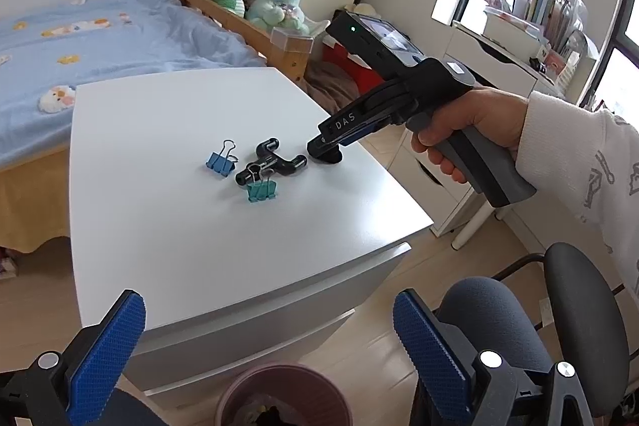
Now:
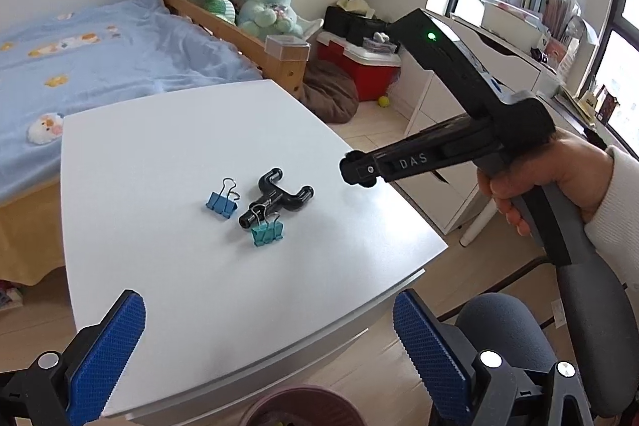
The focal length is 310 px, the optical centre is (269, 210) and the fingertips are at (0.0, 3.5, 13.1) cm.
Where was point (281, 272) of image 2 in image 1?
[273, 226]
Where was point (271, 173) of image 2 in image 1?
[268, 141]
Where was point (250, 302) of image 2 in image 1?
[241, 250]
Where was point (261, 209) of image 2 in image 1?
[256, 169]
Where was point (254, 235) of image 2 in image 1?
[249, 190]
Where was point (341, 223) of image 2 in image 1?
[332, 189]
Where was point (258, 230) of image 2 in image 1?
[253, 186]
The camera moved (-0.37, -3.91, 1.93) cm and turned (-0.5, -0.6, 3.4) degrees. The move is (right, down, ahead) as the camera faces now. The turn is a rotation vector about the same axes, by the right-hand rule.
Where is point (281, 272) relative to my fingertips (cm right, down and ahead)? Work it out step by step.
In image 1: (273, 226)
Lens distortion: small
Without the rotation = (273, 226) rotated by (0.5, 0.6, -3.4) degrees = (277, 223)
Parallax in y = 223 - 272 = -49 px
Pixels from centre = 223 - 210 = 13 px
Depth = (focal length * move down - pixels from centre * move ahead) / parallax = (310 * (-3.91) - 13 * 1.93) / (-49) = (-1212.1 - 25.09) / (-49) = -1237.19 / (-49) = 25.2 cm
Right of the camera ≈ 0.9 cm
Down from the camera ≈ 5.2 cm
Offset = (right, down, depth) - fingertips = (0.9, 5.2, 25.2) - (0.0, 3.5, 13.1) = (0.9, 1.7, 12.1) cm
Is that point where the fingertips would close? no
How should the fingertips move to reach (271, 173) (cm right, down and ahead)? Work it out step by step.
In image 1: (268, 141)
Lens distortion: small
Without the rotation = (268, 141) rotated by (0.5, 0.6, -3.4) degrees = (267, 138)
Parallax in y = 138 - 173 = -35 px
Pixels from centre = 138 - 210 = -72 px
Depth = (focal length * move down - pixels from centre * move ahead) / parallax = (310 * (-3.91) - (-72) * 1.93) / (-35) = (-1212.1 - (-138.96)) / (-35) = -1073.14 / (-35) = 30.7 cm
Right of the camera = (x - centre x) * depth / focal length = (271 - 269) * 30.7 / 310 = 0.2 cm
Down from the camera = (y - centre y) * depth / focal length = (173 - 210) * 30.7 / 310 = -3.7 cm
Offset = (right, down, depth) - fingertips = (0.2, -3.7, 30.7) - (0.0, 3.5, 13.1) = (0.2, -7.2, 17.6) cm
Is that point where the fingertips would close? no
